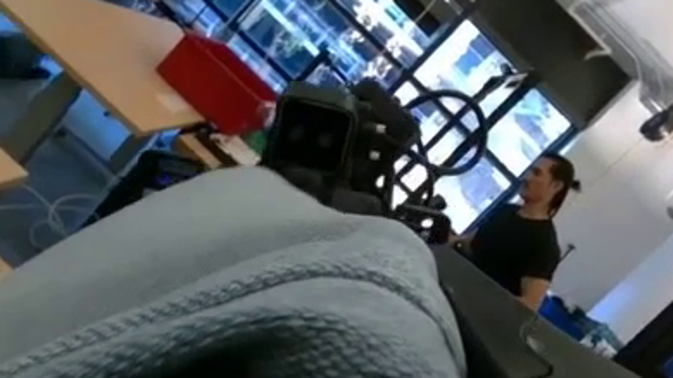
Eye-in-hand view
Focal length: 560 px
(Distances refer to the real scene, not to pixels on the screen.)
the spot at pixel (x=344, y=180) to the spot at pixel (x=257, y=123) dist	2.49 m.
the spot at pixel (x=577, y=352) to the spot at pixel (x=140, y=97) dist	2.21 m.
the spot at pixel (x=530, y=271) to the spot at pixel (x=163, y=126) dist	1.67 m.
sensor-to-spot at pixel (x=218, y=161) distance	2.30 m.
